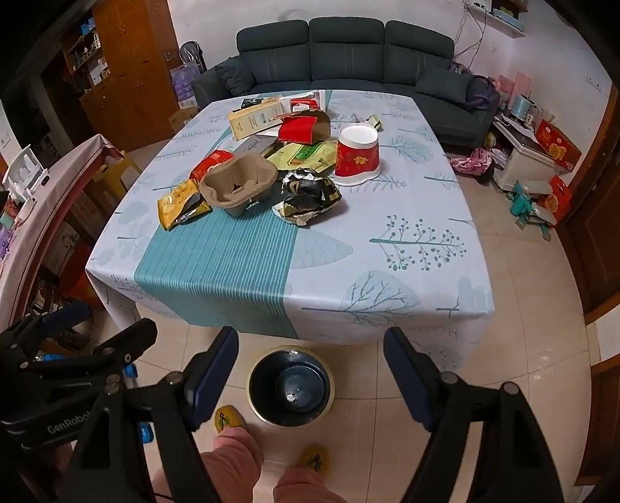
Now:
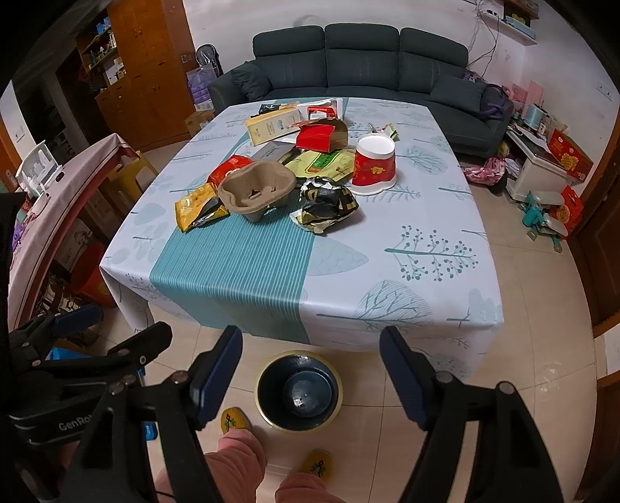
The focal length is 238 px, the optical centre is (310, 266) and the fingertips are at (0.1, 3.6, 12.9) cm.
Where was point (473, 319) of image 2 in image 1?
[463, 308]
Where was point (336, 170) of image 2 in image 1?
[319, 161]
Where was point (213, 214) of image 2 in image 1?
[195, 210]
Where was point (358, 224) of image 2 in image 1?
[342, 215]
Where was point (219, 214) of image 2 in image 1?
[201, 210]
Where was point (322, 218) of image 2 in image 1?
[305, 210]
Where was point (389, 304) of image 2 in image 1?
[376, 295]
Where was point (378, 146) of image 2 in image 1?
[361, 135]
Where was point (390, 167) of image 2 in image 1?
[373, 157]
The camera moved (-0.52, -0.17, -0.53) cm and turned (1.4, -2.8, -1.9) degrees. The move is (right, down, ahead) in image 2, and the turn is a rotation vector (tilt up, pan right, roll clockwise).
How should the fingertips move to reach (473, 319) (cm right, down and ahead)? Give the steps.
In image 1: (463, 308)
Lens distortion: too large to triangulate
Estimated depth ~ 21.9 cm
Right of the camera ~ 18.5 cm
Down from the camera ~ 6.0 cm
From the fingertips = (right, down, depth) - fingertips = (18.5, 6.0, 21.9) - (0.1, 3.6, 12.9) = (18.4, 2.4, 9.0) cm
Between the fingers? no
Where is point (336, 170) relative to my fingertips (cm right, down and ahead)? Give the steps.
In image 1: (319, 161)
Lens distortion: small
Corrected for the turn = (319, 161) rotated by (-1.4, 2.8, 1.9) degrees = (334, 168)
Disparity in x = 334 - 336 = -2 px, too small to triangulate
Estimated depth ~ 32.8 cm
Right of the camera ~ 3.8 cm
Down from the camera ~ -14.2 cm
From the fingertips = (right, down, depth) - fingertips = (3.8, -14.2, 32.8) - (0.1, 3.6, 12.9) = (3.7, -17.8, 19.9) cm
Between the fingers? no
